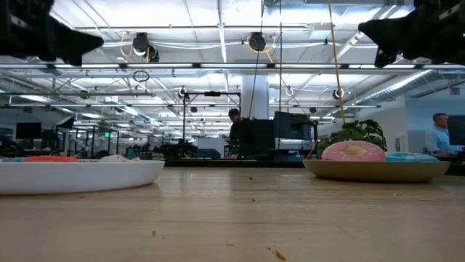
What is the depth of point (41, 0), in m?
0.377
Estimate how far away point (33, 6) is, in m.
0.367
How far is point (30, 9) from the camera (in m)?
0.363
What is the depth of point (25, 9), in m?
0.353
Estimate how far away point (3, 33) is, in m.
0.288
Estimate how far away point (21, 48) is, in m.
0.321
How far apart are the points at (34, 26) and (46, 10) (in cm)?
7.6
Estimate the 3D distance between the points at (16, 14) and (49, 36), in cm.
5.0
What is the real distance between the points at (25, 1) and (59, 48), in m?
0.078
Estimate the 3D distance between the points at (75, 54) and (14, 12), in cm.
8.7
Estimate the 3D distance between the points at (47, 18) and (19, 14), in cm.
3.7
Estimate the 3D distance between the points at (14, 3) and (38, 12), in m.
0.078
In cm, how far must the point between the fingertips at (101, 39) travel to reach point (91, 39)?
1.4
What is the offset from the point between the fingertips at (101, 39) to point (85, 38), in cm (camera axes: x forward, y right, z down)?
-1.2, -1.9, 0.3
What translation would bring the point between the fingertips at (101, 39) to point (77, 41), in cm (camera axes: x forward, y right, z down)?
-1.5, -2.9, 0.9
